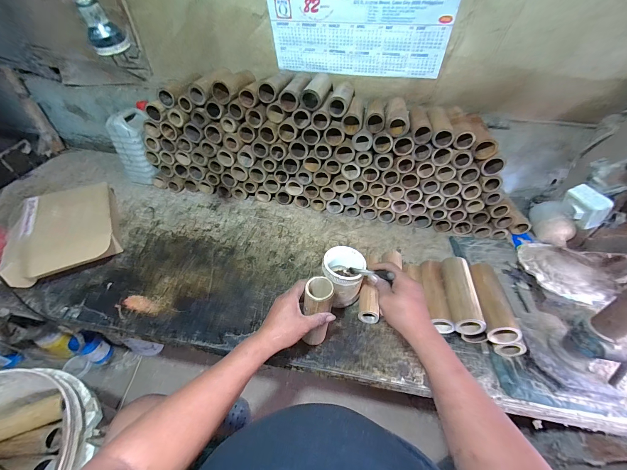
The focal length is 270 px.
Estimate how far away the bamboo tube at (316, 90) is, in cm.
76.5
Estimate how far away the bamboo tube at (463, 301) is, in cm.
62.0
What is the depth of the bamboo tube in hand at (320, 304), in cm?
54.0
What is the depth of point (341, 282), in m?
0.60
